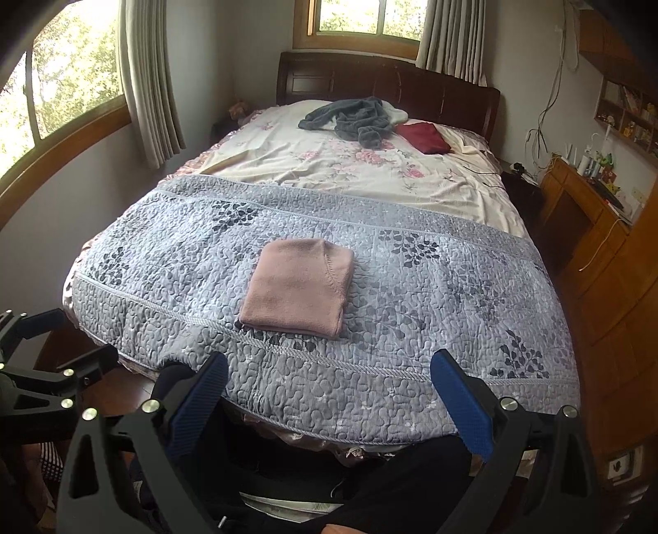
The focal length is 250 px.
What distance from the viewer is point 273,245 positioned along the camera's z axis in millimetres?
621

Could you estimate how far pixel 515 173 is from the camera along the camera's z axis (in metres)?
1.466

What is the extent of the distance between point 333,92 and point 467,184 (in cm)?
132.7

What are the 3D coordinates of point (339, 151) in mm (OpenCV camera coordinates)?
(52, -660, 1177)

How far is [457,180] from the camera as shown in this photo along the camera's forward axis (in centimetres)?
106.7

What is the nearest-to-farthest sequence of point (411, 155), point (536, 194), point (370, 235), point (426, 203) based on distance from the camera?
1. point (370, 235)
2. point (426, 203)
3. point (411, 155)
4. point (536, 194)

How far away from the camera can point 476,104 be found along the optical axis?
1.346m

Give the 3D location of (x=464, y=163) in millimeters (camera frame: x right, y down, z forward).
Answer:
(817, -703, 1242)

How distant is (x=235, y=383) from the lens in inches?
17.72

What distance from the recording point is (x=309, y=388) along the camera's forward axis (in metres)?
0.460

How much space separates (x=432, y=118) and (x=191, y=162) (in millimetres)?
1712

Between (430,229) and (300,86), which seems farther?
(300,86)

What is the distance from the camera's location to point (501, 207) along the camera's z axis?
959 mm

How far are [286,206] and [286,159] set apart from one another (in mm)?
387

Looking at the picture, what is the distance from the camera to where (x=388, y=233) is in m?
0.795

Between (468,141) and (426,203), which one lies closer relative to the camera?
(426,203)

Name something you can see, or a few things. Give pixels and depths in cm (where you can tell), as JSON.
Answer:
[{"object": "pink garment", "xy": [298, 288], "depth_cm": 55.4}, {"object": "grey crumpled garment", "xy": [354, 117], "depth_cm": 132.0}, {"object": "grey quilted bedspread", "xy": [432, 296], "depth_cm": 60.4}, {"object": "wooden desk", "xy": [584, 206]}]

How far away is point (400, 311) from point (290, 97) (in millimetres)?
2019
